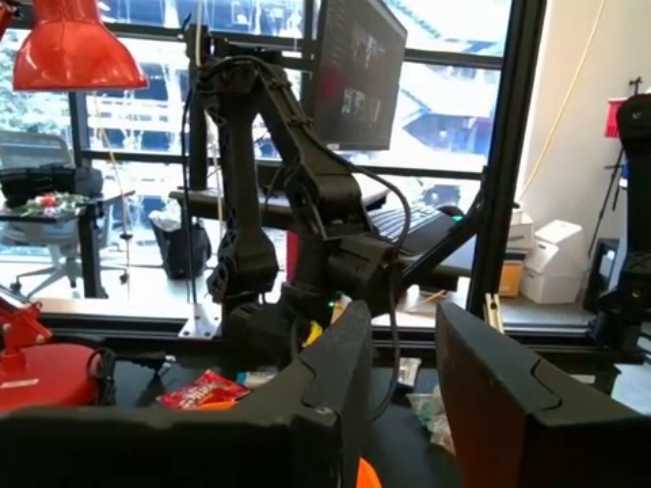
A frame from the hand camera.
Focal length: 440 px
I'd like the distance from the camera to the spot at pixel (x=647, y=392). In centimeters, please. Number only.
207.0

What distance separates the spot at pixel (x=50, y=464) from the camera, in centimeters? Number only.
3.7

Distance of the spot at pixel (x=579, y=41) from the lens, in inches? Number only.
110.9

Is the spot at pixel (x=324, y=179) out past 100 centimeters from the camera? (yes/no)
no

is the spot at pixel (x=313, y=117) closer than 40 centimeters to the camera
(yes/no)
no

